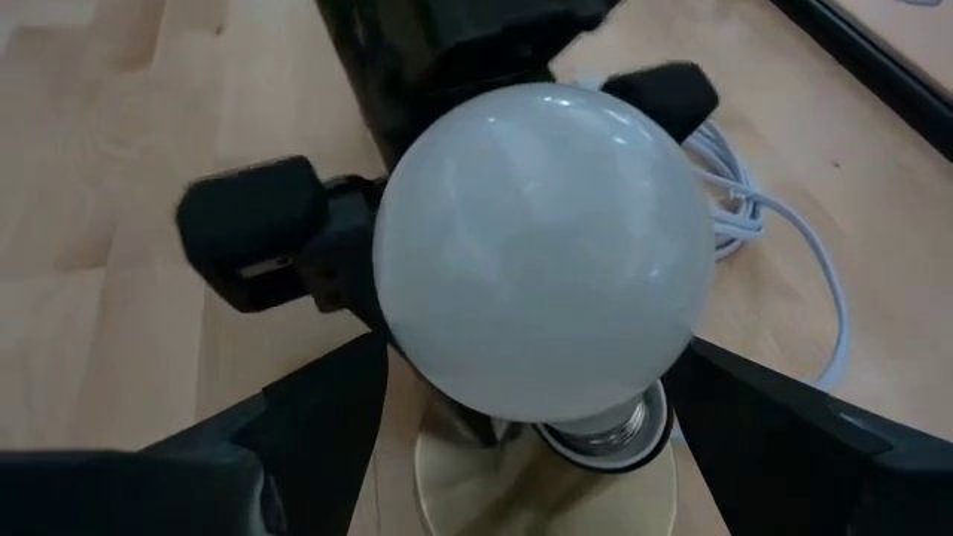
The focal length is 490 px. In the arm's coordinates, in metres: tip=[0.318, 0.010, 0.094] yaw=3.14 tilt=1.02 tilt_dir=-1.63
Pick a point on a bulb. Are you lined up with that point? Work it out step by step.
Bulb: at (544, 240)
Going straight down, the gripper lands at: (527, 353)
Error right in the image ≈ -0.004 m
Error up in the image ≈ -0.002 m
Image right, in the arm's axes = (cos(yaw), sin(yaw)) = (cos(3.14), sin(3.14)) = (-1.000, 0.002)
Image up, in the arm's axes = (-sin(yaw), cos(yaw)) = (-0.002, -1.000)
Move = error right · image right + error up · image up = -0.004 · (-1.000, 0.002) + (-0.002) · (-0.002, -1.000) = (0.004, 0.002) m
Target = tip + move = (0.318, 0.010) + (0.004, 0.002) = (0.322, 0.012) m
Distance to move = √(0.004² + 0.002²) = 0.004 m
Lined up (within 0.02 m)? 0.004 < 0.02, so yes
